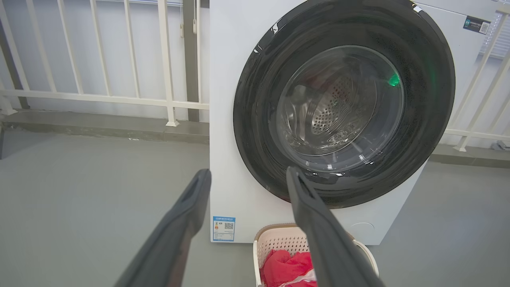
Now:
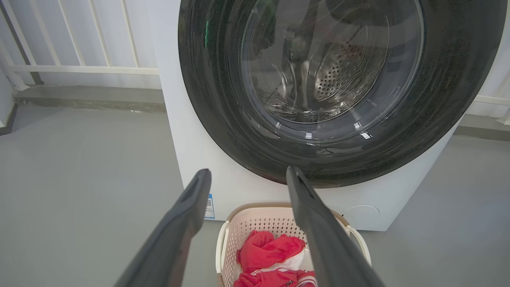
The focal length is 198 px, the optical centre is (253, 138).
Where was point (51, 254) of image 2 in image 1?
out of view
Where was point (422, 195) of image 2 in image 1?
[403, 213]
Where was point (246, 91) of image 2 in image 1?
[277, 128]
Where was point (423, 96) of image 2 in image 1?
[406, 134]
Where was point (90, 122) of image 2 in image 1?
[85, 149]
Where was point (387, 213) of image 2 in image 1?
[381, 228]
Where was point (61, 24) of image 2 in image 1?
[64, 53]
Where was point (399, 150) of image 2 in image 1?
[392, 174]
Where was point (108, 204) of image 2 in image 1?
[121, 233]
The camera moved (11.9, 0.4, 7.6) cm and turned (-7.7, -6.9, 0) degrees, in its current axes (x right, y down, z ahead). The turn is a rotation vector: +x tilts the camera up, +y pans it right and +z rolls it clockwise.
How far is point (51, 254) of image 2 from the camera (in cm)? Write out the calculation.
In image 1: out of view, so can't triangulate
Estimated depth ≈ 47.3 cm
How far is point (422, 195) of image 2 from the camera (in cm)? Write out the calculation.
In image 1: (403, 213)
Lens distortion: too large to triangulate
Estimated depth ≈ 68.9 cm
